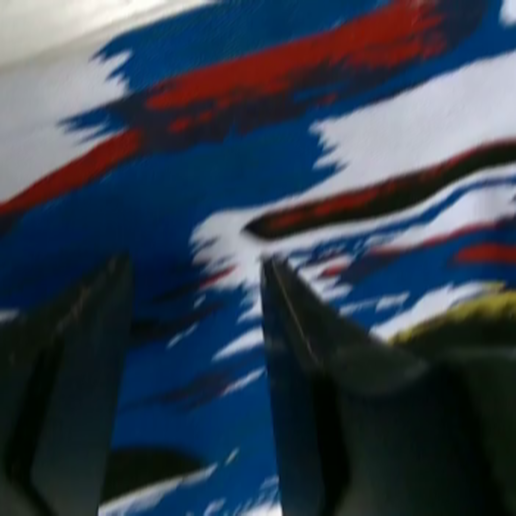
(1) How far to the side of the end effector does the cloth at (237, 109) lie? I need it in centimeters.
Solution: right by 1.2
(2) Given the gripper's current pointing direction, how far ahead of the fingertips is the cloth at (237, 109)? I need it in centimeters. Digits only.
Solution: 3.6
